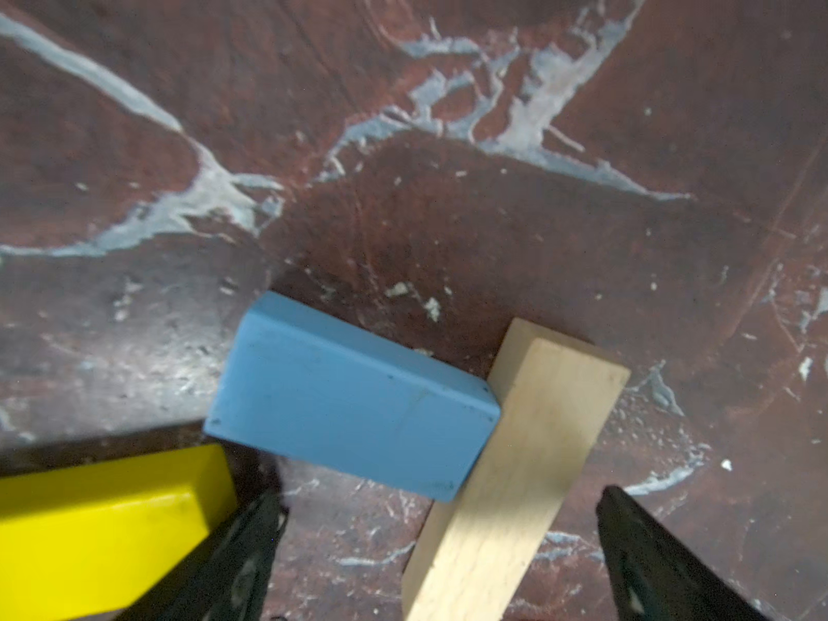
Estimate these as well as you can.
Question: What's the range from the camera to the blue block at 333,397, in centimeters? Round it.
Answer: ~8 cm.

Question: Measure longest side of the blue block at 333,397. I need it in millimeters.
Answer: ~60 mm.

